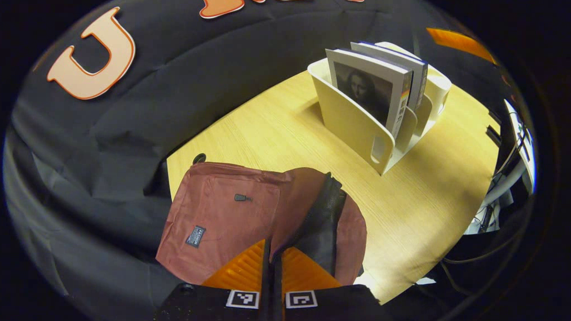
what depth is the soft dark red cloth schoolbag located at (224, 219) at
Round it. about 31 cm
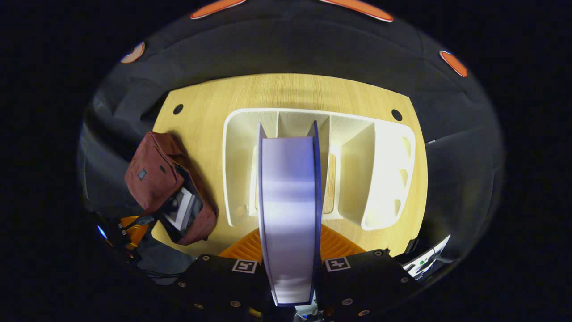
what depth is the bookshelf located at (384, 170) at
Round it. about 21 cm
